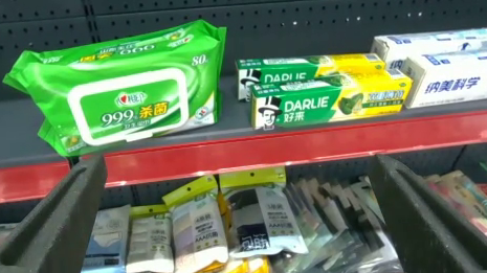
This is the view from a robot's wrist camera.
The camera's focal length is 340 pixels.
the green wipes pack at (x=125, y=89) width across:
108 mm
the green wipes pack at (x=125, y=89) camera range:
341 mm
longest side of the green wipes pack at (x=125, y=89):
189 mm
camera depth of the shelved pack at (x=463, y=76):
419 mm
